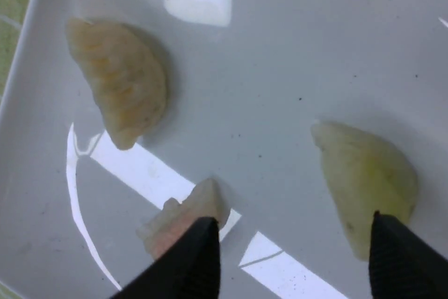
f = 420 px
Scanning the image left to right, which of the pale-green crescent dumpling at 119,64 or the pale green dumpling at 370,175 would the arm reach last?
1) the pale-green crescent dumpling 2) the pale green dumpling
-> 2
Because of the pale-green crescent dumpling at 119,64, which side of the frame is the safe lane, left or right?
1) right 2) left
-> 1
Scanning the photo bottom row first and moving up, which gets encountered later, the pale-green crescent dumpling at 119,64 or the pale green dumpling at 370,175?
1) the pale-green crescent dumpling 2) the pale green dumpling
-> 1
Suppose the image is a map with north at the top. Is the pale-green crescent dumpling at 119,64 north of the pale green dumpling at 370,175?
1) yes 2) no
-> 1
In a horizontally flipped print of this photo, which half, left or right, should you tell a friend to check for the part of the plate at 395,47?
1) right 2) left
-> 2
